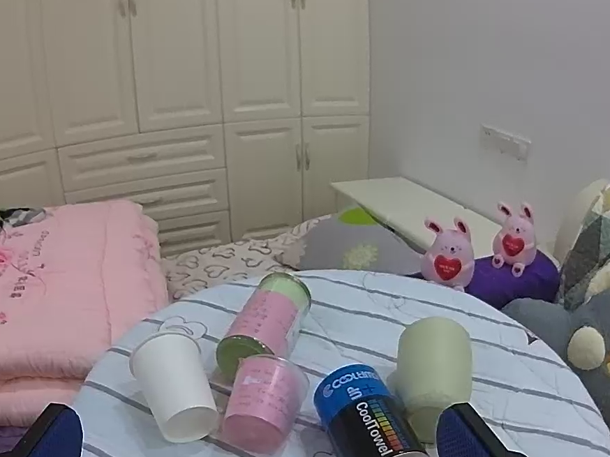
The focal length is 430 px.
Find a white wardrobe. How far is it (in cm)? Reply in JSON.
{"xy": [132, 11], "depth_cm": 155.0}
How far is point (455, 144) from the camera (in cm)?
152.8
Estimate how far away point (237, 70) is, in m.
1.812
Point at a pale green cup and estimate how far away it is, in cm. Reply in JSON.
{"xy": [434, 348], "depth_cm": 36.3}
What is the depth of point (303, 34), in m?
1.807
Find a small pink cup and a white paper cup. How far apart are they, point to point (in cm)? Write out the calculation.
Small pink cup: pixel (267, 392), depth: about 34.8 cm
White paper cup: pixel (167, 367), depth: about 36.9 cm
Difference in the image plane: about 8.9 cm
Depth difference = 36.9 - 34.8 = 2.1 cm
Total distance = sqrt(difference in the image plane^2 + depth difference^2) = sqrt(8.9^2 + 2.1^2) = 9.1 cm
